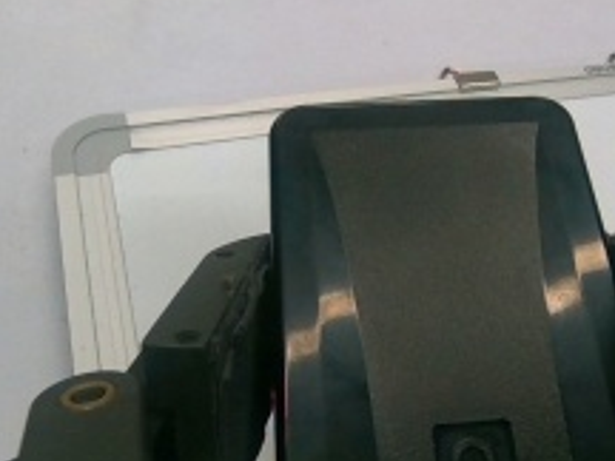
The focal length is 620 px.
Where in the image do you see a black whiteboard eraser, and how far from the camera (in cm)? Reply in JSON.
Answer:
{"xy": [437, 345], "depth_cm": 7.3}

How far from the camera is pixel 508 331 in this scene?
0.074 meters

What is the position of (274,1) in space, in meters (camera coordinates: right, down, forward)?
(-0.014, -0.104, 0.293)

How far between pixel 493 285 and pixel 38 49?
9.32 inches

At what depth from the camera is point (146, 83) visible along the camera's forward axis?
0.253 m

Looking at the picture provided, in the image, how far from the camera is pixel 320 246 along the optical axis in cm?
8.2

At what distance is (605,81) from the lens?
0.264m

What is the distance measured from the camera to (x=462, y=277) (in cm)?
7.8

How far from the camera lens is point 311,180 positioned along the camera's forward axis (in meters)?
0.087

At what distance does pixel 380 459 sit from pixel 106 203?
0.521 feet

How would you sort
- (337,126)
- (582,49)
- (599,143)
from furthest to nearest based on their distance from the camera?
(582,49)
(599,143)
(337,126)

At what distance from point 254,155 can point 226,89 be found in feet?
0.151

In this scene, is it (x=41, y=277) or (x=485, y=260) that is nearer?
(x=485, y=260)

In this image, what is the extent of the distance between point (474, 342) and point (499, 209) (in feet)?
0.066

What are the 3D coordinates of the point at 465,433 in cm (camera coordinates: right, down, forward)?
(1.8, 2.3, 6.7)

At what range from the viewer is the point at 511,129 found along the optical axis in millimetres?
90

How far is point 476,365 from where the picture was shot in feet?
0.234

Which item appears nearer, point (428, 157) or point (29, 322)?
point (428, 157)
